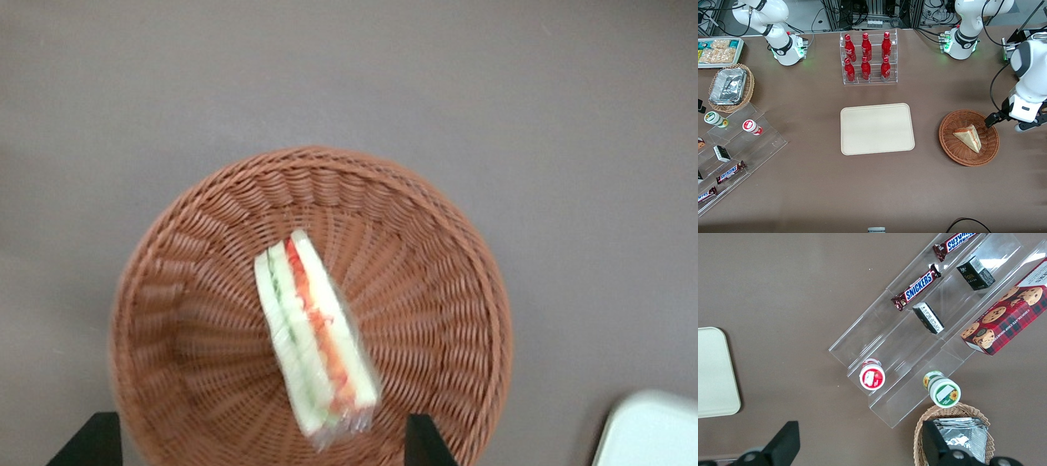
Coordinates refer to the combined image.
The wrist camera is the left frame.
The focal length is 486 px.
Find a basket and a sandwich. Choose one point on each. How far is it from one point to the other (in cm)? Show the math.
Basket: pixel (181, 373), depth ≈ 39.4 cm
Sandwich: pixel (308, 334), depth ≈ 31.1 cm
Offset across the image ≈ 11.2 cm
Depth offset = 39.4 - 31.1 = 8.3 cm
Straight-line distance = sqrt(offset across the image^2 + depth offset^2) = sqrt(11.2^2 + 8.3^2) = 13.9 cm
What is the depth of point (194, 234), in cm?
36.4
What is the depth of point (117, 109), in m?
0.39
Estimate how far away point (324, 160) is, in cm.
34.3
